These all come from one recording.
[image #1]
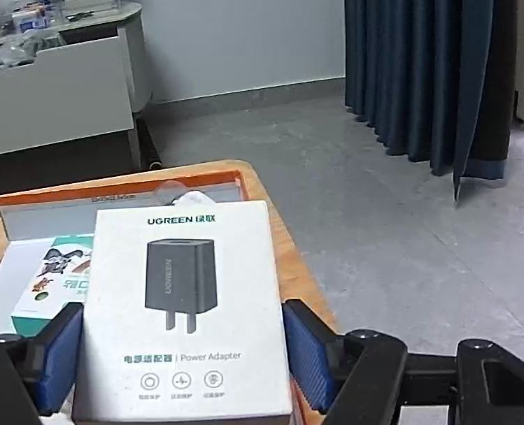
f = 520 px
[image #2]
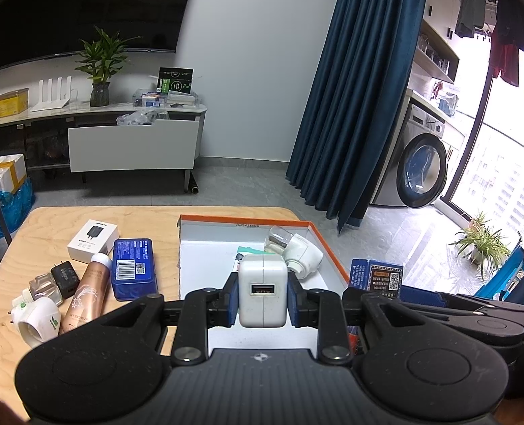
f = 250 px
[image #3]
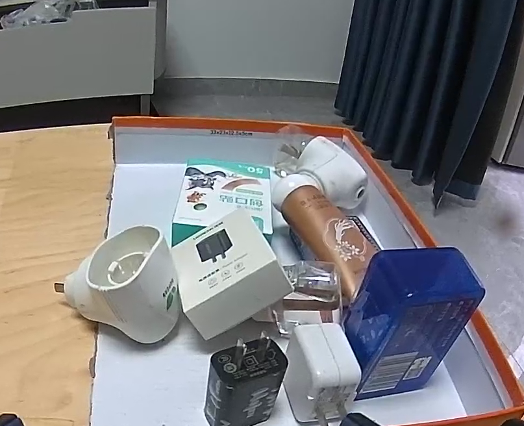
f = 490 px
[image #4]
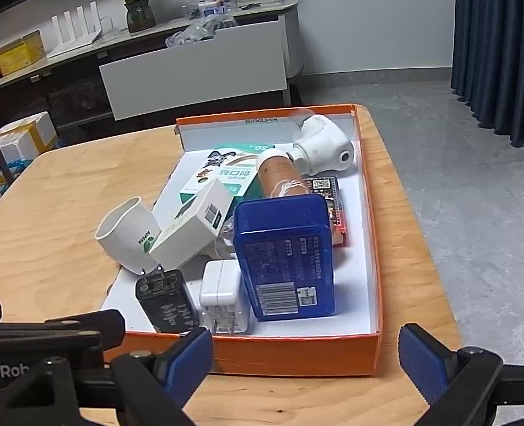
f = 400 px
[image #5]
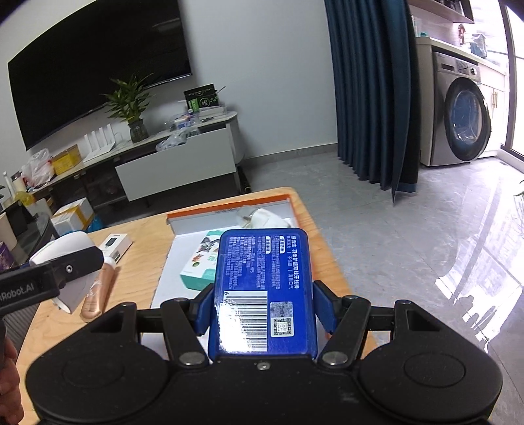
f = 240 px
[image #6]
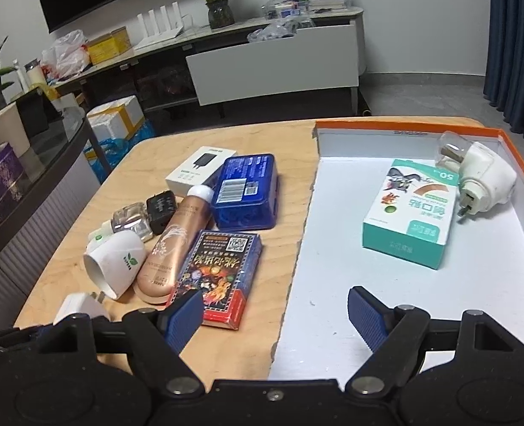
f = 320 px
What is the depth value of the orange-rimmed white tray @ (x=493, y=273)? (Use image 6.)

I'd estimate 20.8 cm.

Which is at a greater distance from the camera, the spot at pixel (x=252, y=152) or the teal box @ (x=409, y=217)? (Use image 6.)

The more distant is the spot at pixel (x=252, y=152).

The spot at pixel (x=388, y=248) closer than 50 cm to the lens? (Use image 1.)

nope

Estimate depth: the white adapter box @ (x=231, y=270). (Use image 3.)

Roughly 26.2 cm.

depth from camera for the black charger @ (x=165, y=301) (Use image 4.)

Maybe 26.4 cm.

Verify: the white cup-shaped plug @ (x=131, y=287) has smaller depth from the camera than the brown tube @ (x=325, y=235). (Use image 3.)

yep

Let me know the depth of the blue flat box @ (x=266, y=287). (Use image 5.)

12.0 cm from the camera.

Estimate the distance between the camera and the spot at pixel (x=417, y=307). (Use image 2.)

11.6 cm.

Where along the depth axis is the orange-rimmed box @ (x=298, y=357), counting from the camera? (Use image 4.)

About 22.1 cm from the camera.

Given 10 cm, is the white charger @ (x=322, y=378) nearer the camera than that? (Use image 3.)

nope

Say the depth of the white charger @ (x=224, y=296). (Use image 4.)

It's roughly 25.4 cm from the lens.

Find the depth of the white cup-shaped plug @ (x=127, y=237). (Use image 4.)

About 31.3 cm from the camera.

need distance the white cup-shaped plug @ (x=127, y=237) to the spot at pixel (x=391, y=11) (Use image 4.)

Best guess: 160.4 cm.

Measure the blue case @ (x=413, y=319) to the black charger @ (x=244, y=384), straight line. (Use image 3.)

approx 8.6 cm

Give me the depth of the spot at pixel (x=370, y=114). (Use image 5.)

Around 107.0 cm.

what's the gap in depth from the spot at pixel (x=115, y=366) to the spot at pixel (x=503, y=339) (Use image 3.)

The spot at pixel (x=503, y=339) is 67.9 cm farther back.

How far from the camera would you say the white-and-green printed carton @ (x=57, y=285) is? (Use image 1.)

34.8 cm.

